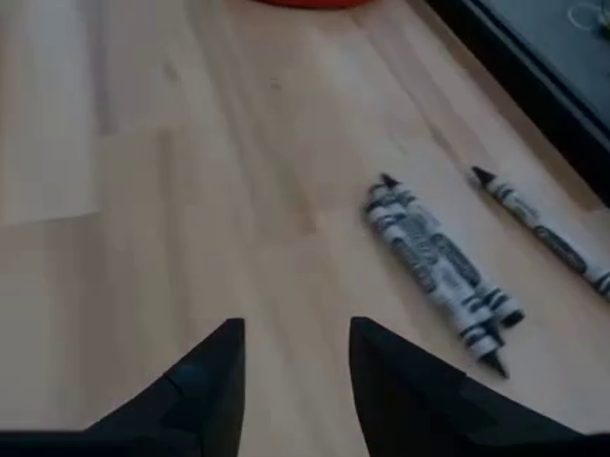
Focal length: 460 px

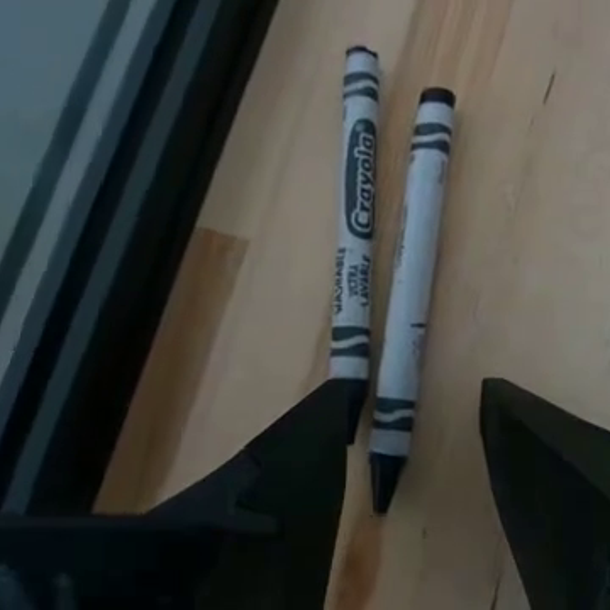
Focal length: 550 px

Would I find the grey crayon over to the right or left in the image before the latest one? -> Right.
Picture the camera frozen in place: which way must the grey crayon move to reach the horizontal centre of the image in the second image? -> Left.
